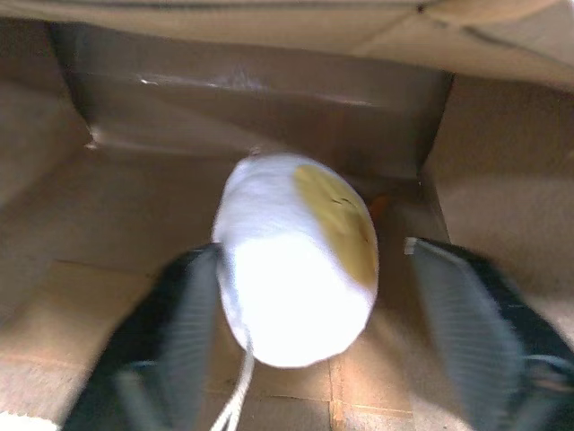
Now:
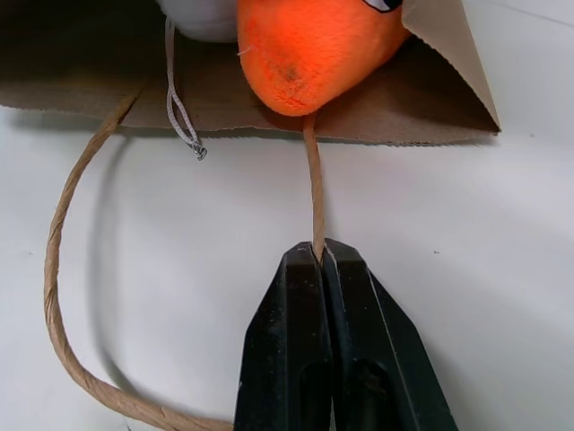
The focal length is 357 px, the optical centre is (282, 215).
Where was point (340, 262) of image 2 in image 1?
on the gripper
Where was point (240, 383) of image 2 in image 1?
on the gripper
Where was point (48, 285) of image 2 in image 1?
out of view
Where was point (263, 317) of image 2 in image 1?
on the gripper
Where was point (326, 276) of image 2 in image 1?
on the gripper
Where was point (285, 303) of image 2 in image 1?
on the gripper
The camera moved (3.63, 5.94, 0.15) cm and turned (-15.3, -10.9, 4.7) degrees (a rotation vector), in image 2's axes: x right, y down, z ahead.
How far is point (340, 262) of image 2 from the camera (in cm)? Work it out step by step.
Same point in image 1: it moves with the camera, so can't triangulate
Depth by eye ≈ 7.8 cm
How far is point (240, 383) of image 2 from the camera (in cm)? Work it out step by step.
Same point in image 1: it moves with the camera, so can't triangulate
Depth by eye ≈ 5.8 cm
